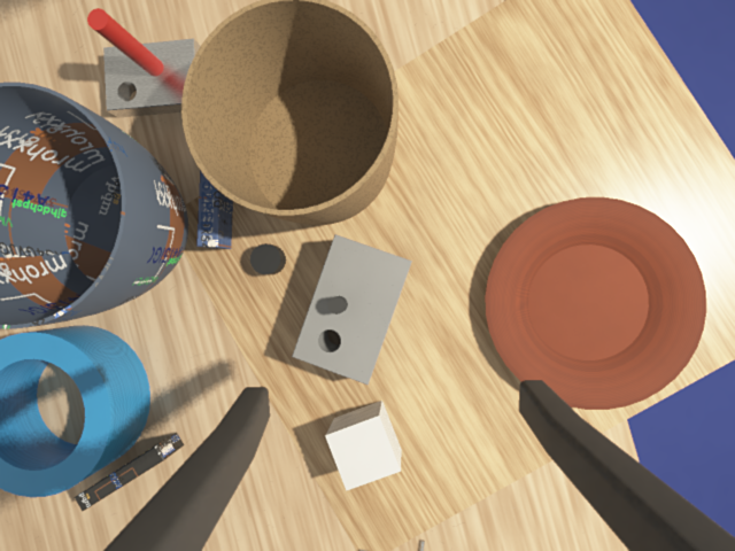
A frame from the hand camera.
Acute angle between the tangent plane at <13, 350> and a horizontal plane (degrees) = 0
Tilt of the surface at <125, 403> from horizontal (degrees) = 90
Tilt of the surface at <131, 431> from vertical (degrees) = 0
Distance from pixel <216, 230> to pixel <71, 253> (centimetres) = 13
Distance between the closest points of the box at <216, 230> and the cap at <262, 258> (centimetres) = 2
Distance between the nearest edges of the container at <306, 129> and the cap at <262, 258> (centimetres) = 2
